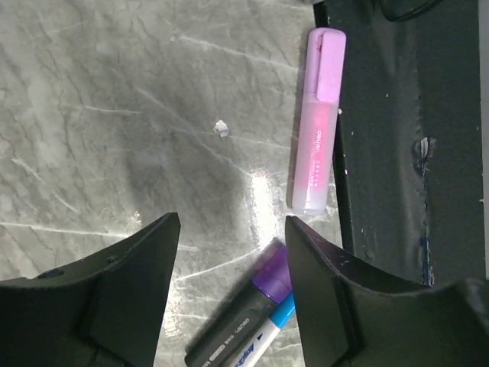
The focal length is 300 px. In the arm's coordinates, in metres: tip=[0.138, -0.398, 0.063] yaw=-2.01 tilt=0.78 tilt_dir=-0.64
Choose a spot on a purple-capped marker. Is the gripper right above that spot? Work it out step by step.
Purple-capped marker: pixel (269, 287)
Going straight down, the gripper lands at: (220, 203)
Gap right in the picture ≈ 0.031 m
Gap up in the picture ≈ -0.055 m
Picture right, in the arm's axes = (cos(yaw), sin(yaw)) = (cos(-2.01), sin(-2.01)) = (-0.425, -0.905)
Picture up, in the arm's axes = (-sin(yaw), cos(yaw)) = (0.905, -0.425)
Move = gap right × picture right + gap up × picture up = 0.031 × (-0.425, -0.905) + (-0.055) × (0.905, -0.425) = (-0.063, -0.005) m
Goal = tip + move = (0.138, -0.398) + (-0.063, -0.005) = (0.075, -0.403) m
Length of the move = √((-0.063)² + (-0.005)²) = 0.063 m
Lined up (within 0.02 m)? 0.063 ≥ 0.02, so no
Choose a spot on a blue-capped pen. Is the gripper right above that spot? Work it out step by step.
Blue-capped pen: pixel (250, 355)
Going straight down, the gripper lands at: (220, 203)
Gap right in the picture ≈ 0.020 m
Gap up in the picture ≈ -0.106 m
Picture right, in the arm's axes = (cos(yaw), sin(yaw)) = (cos(-2.01), sin(-2.01)) = (-0.425, -0.905)
Picture up, in the arm's axes = (-sin(yaw), cos(yaw)) = (0.905, -0.425)
Move = gap right × picture right + gap up × picture up = 0.020 × (-0.425, -0.905) + (-0.106) × (0.905, -0.425) = (-0.104, 0.027) m
Goal = tip + move = (0.138, -0.398) + (-0.104, 0.027) = (0.034, -0.371) m
Length of the move = √((-0.104)² + 0.027²) = 0.107 m
Lined up (within 0.02 m)? 0.107 ≥ 0.02, so no
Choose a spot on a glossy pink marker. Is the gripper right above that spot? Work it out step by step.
Glossy pink marker: pixel (326, 45)
Going straight down, the gripper lands at: (220, 203)
Gap right in the picture ≈ 0.061 m
Gap up in the picture ≈ 0.097 m
Picture right, in the arm's axes = (cos(yaw), sin(yaw)) = (cos(-2.01), sin(-2.01)) = (-0.425, -0.905)
Picture up, in the arm's axes = (-sin(yaw), cos(yaw)) = (0.905, -0.425)
Move = gap right × picture right + gap up × picture up = 0.061 × (-0.425, -0.905) + 0.097 × (0.905, -0.425) = (0.062, -0.096) m
Goal = tip + move = (0.138, -0.398) + (0.062, -0.096) = (0.200, -0.494) m
Length of the move = √(0.062² + (-0.096)²) = 0.114 m
Lined up (within 0.02 m)? 0.114 ≥ 0.02, so no
